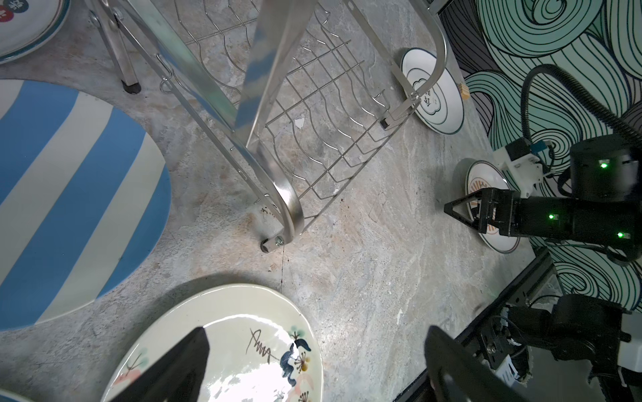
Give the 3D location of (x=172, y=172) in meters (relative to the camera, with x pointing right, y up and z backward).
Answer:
(-0.162, 0.036, -0.252)

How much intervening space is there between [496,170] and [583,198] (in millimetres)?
303

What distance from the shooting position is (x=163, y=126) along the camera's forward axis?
259 mm

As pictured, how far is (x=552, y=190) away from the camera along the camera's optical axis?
58.8cm

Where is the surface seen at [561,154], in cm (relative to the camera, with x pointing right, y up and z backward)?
(60.7, 12.1, -55.8)

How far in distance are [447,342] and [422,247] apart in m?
0.352

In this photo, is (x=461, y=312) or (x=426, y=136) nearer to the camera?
(x=461, y=312)

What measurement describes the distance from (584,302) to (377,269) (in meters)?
0.339

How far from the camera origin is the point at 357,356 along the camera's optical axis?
30.1cm

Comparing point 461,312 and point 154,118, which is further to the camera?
point 461,312

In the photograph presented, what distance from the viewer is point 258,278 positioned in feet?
0.884

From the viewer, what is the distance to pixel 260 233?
0.281 metres

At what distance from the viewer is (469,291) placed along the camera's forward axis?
432 millimetres

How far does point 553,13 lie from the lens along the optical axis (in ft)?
1.698

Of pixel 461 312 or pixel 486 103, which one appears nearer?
pixel 461 312

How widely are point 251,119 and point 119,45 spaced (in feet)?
0.640

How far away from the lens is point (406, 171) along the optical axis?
43.0 centimetres
